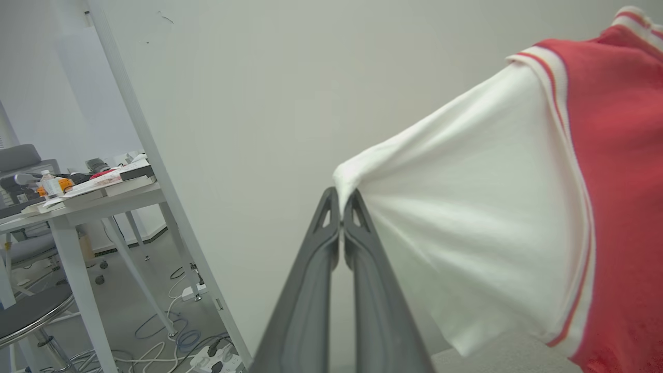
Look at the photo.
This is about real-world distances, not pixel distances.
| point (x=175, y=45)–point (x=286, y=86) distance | 206 mm |
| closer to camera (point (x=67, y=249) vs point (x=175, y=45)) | Point (x=175, y=45) |
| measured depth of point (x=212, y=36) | 441 mm |
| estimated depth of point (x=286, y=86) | 471 mm |
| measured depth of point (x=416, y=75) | 482 mm |
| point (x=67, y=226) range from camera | 693 mm |
